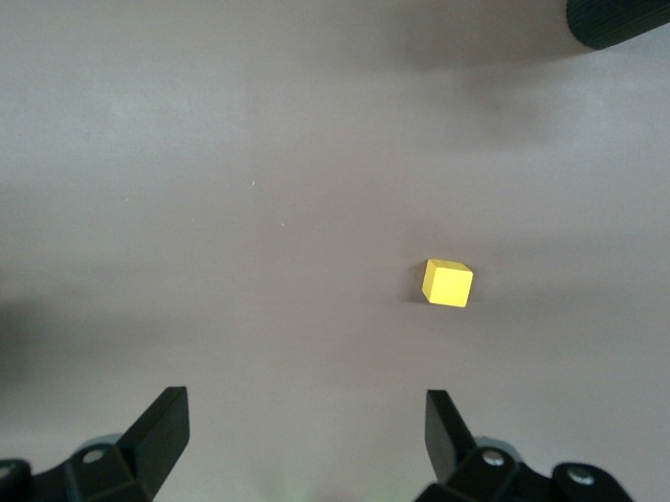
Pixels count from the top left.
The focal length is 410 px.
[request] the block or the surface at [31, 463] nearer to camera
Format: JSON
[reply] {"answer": "block"}
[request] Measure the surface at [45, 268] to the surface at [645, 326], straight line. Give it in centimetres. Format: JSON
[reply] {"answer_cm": 85.9}
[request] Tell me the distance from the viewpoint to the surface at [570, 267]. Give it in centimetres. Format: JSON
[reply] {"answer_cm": 56.1}
